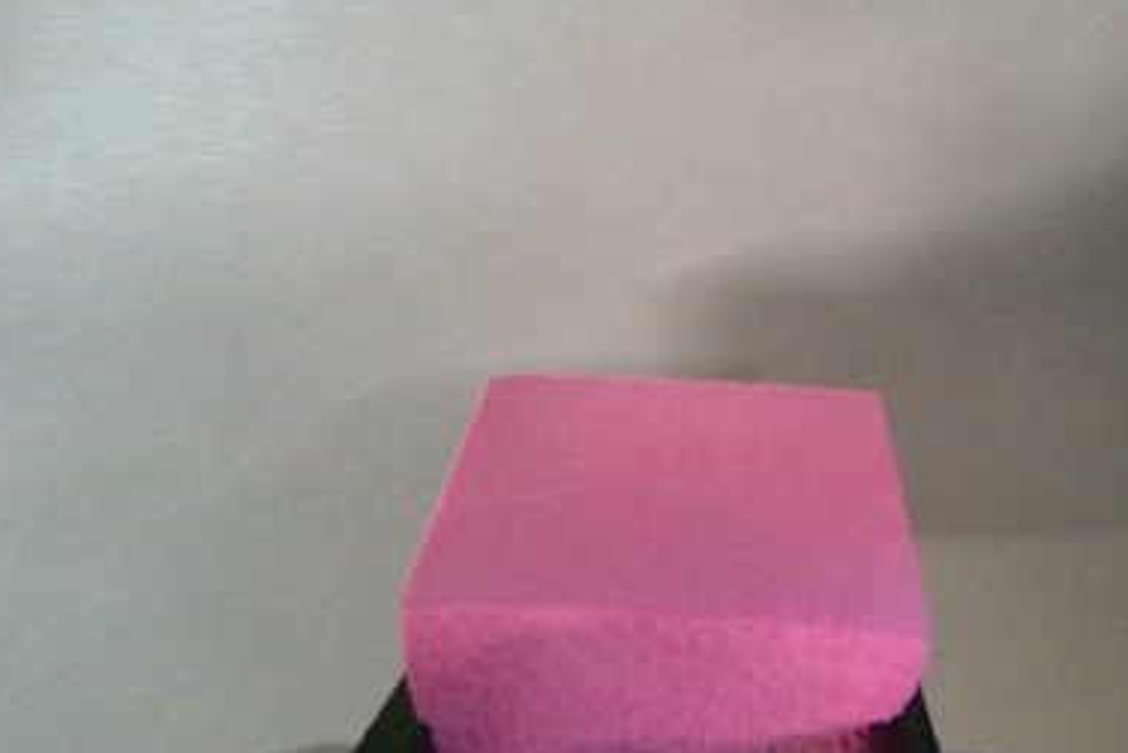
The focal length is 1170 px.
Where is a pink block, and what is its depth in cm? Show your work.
Location: (664, 595)
Opposite edges: (412, 688), (913, 688)
Apparent size = 913 - 412 = 501 px
Actual size ≈ 5.5 cm
Distance = focal length · actual size / apparent size = 1170 · 5.5 / 501 = 12.8 cm
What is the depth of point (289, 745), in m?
0.264
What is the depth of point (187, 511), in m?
0.247
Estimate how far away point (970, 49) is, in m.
0.219
